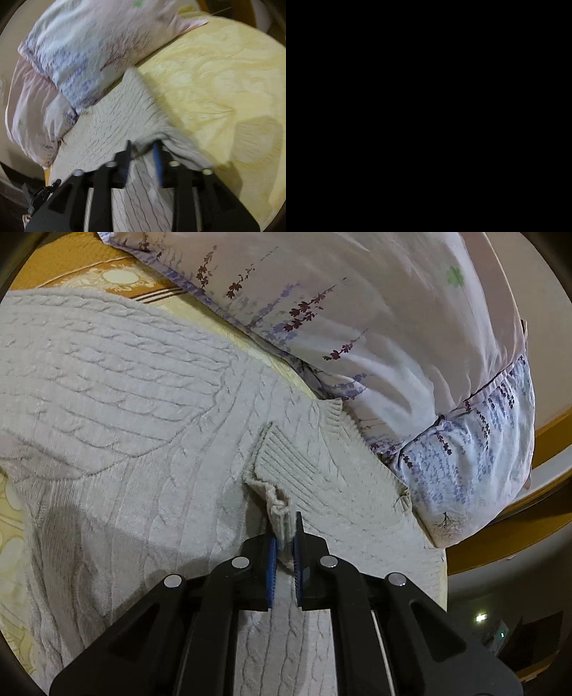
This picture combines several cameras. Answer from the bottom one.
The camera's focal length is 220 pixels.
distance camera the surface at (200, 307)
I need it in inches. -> The surface at (200, 307) sits about 6.4 inches away.
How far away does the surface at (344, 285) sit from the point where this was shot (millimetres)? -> Depth: 134 millimetres.
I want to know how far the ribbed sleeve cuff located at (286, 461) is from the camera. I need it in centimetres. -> About 15.0 centimetres from the camera.
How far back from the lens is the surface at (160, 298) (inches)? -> About 5.1 inches from the camera.
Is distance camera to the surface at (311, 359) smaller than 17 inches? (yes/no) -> yes
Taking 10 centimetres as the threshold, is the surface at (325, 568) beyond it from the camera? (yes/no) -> no
